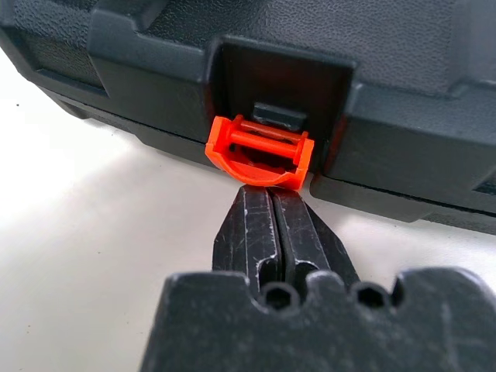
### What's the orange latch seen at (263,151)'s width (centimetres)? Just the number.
1.7

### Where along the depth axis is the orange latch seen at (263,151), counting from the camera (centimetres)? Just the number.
8.6

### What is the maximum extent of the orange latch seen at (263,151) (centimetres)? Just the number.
2.7

